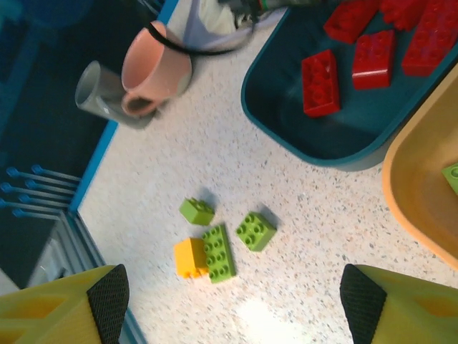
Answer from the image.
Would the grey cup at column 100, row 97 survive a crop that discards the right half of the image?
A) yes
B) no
A

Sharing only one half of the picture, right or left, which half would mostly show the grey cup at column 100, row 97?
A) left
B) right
A

